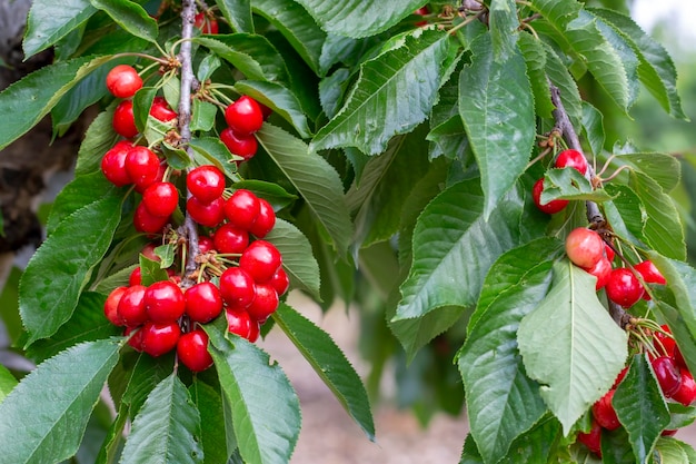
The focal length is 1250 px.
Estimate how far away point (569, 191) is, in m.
0.626
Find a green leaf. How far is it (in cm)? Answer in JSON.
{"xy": [497, 119], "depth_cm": 63.0}
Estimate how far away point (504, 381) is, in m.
0.618
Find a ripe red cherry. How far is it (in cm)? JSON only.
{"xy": [117, 164], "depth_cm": 66.1}
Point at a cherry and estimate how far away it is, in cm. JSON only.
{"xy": [195, 351], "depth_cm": 61.6}
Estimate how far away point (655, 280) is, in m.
0.649
